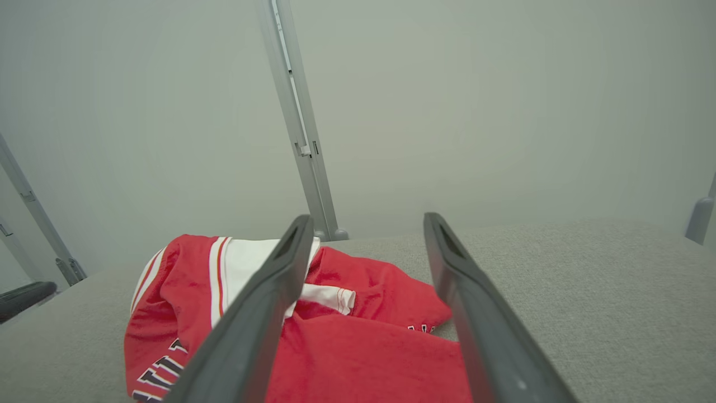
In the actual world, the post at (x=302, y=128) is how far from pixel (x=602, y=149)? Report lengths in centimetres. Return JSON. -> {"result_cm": 72.2}
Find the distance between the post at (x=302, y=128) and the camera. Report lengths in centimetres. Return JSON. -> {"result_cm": 71.2}
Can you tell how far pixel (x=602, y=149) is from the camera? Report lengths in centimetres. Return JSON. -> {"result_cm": 62.8}
